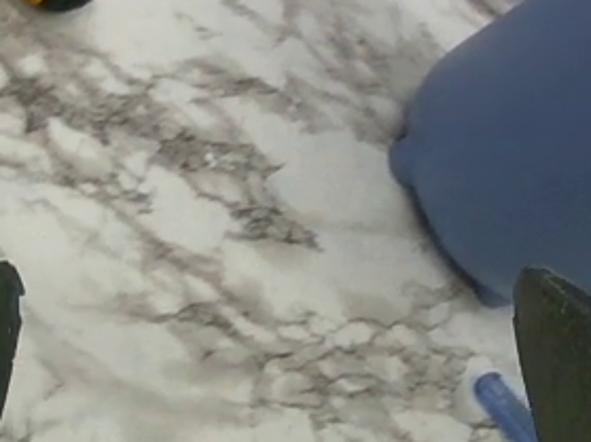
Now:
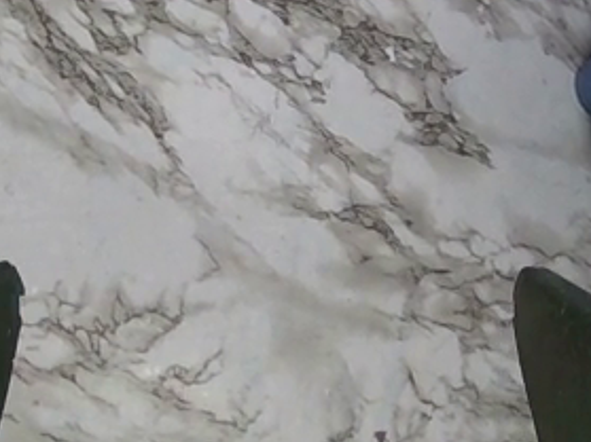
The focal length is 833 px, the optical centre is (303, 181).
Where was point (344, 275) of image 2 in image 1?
[188, 373]
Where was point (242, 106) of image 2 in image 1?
[70, 226]
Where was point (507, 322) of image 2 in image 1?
[354, 393]
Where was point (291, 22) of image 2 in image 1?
[110, 142]
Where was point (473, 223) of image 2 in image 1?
[309, 305]
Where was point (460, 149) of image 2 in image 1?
[288, 238]
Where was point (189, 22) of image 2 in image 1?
[10, 154]
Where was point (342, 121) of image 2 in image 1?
[170, 227]
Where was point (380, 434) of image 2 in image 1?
out of view
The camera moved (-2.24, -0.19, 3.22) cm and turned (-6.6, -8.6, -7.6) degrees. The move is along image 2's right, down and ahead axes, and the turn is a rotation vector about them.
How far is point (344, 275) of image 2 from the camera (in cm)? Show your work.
Match in image 1: (188, 373)
Lens distortion: small
Without the rotation = (188, 373) rotated by (6.6, 8.6, 7.6) degrees = (297, 265)
Shift in x = 297 - 344 = -47 px
Pixels from centre = 297 - 303 = -6 px
Depth = (focal length · move right - pixels from centre · move ahead) / shift = (833 · (-2.24) - (-6) · 3.22) / (-47) = (-1865.92 - (-19.32)) / (-47) = -1846.6 / (-47) = 39.3 cm
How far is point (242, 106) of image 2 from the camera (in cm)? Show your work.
Match in image 1: (70, 226)
Lens distortion: small
Without the rotation = (70, 226) rotated by (6.6, 8.6, 7.6) degrees = (202, 108)
Shift in x = 202 - 242 = -40 px
Pixels from centre = 202 - 303 = -101 px
Depth = (focal length · move right - pixels from centre · move ahead) / shift = (833 · (-2.24) - (-101) · 3.22) / (-40) = (-1865.92 - (-325.22)) / (-40) = -1540.7 / (-40) = 38.5 cm
